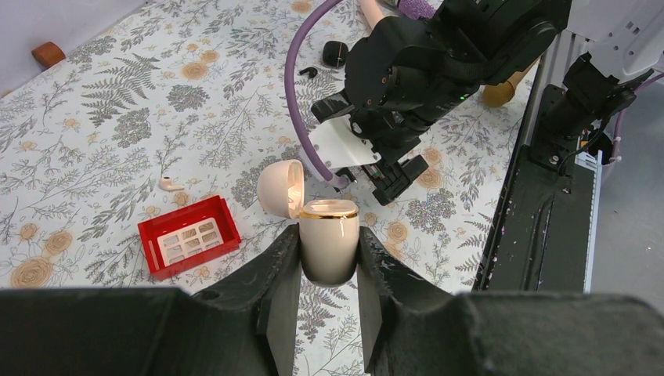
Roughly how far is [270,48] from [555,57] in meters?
0.574

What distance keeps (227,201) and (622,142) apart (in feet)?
2.189

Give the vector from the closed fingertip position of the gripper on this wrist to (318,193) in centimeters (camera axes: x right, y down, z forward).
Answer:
(-1.9, -1.6, 31.8)

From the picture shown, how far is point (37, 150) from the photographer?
449mm

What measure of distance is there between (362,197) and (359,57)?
0.235 meters

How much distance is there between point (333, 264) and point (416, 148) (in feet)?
1.435

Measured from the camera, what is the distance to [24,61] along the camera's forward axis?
504 mm

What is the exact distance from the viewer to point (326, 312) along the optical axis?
0.392 meters

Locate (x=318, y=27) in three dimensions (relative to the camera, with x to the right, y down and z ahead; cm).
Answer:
(-2.9, -31.6, 64.3)

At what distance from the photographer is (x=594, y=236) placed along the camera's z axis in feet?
1.577

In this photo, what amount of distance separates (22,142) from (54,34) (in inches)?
7.65

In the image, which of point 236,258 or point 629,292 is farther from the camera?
point 629,292

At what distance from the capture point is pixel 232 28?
61.3cm

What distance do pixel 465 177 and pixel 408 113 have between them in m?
0.232

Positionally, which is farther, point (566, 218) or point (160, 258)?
point (566, 218)

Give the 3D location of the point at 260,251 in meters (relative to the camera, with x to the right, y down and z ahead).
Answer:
(-0.091, 0.074, 0.418)

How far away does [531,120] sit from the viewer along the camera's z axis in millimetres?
583

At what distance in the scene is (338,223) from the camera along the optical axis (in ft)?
0.382

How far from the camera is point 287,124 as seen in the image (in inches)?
20.45

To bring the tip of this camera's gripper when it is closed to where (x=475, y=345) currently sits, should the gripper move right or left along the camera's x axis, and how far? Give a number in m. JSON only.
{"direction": "right", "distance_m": 0.016}

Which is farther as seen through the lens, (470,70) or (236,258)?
(236,258)

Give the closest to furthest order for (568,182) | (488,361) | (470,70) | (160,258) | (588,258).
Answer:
(488,361) → (470,70) → (160,258) → (588,258) → (568,182)

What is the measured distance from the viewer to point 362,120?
0.366 meters

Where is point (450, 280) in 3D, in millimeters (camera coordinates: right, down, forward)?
(149, 114, 428)

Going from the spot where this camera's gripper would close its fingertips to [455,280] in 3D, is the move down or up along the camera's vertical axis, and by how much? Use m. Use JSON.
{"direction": "down", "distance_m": 0.095}

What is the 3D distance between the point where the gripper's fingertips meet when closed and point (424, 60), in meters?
0.174

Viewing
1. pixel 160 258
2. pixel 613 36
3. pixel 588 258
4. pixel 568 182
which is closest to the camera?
pixel 160 258
